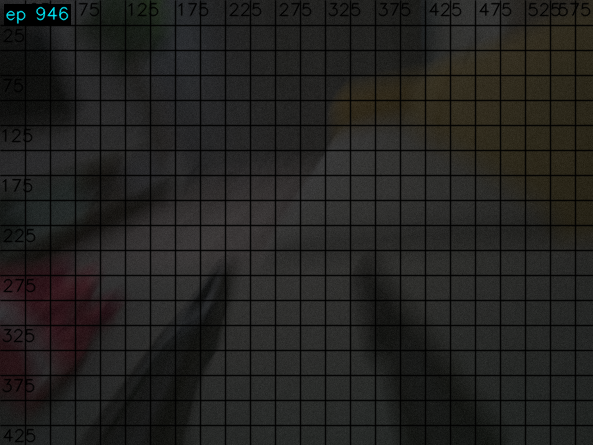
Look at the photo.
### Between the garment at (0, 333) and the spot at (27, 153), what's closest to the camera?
the garment at (0, 333)

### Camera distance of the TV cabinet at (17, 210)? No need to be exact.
175 cm

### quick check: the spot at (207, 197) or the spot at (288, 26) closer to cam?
the spot at (207, 197)

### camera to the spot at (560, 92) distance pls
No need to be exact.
57 cm

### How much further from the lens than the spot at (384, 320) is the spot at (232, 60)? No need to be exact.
348 cm

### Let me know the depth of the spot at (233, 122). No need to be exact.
379 cm

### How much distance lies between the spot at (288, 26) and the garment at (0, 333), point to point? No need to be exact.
377 cm

